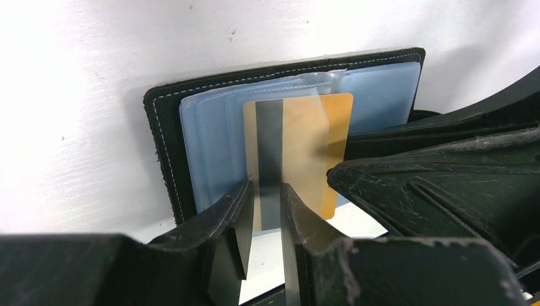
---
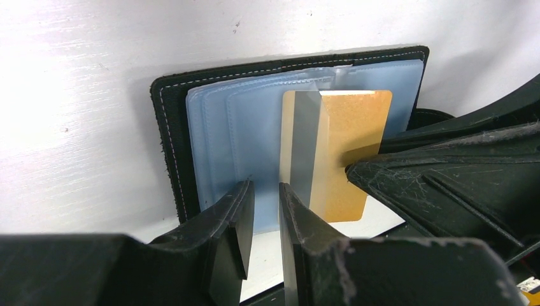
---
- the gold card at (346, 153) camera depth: 15.1 centimeters
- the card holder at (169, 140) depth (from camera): 12.1 centimeters
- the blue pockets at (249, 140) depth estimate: 13.5 centimeters
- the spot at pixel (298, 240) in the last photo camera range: 7.0 centimeters
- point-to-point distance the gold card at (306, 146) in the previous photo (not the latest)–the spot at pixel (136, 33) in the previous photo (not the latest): 9.1 centimeters
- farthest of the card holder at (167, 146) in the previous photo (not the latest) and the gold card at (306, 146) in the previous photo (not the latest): the gold card
